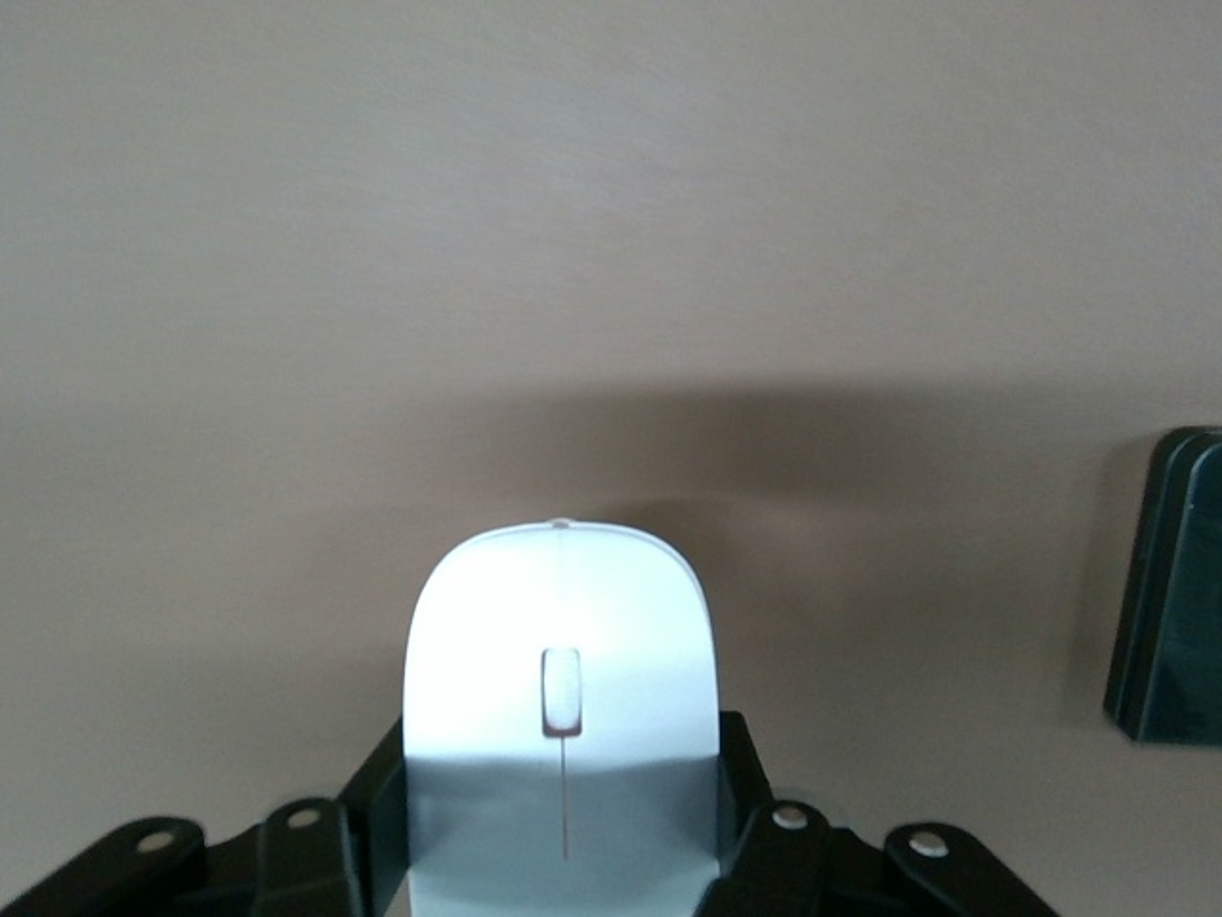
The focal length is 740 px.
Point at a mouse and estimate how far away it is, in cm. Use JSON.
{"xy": [562, 660], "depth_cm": 13.5}
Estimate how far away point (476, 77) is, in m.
0.177
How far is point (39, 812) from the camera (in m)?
0.235
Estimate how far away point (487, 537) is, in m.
0.139
